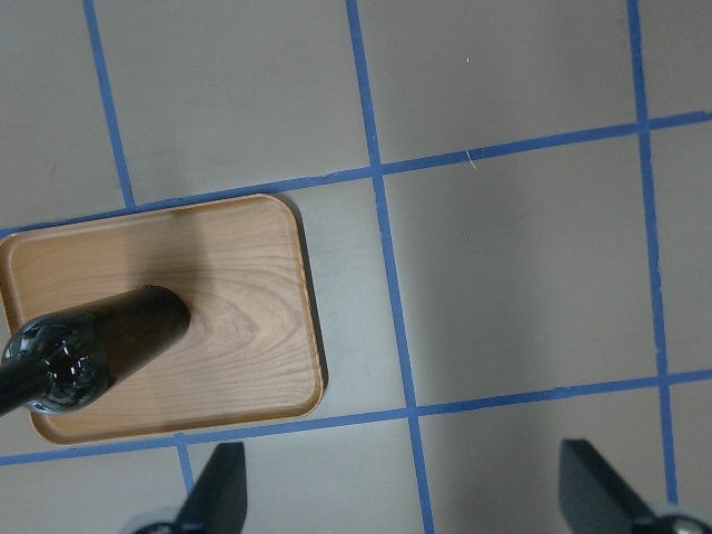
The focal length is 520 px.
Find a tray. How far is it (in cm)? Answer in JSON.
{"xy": [245, 278], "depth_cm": 50.5}
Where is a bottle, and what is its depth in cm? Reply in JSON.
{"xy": [89, 356], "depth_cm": 35.7}
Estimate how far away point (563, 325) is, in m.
0.492
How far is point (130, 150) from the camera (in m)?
0.497
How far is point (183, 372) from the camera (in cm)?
52.4
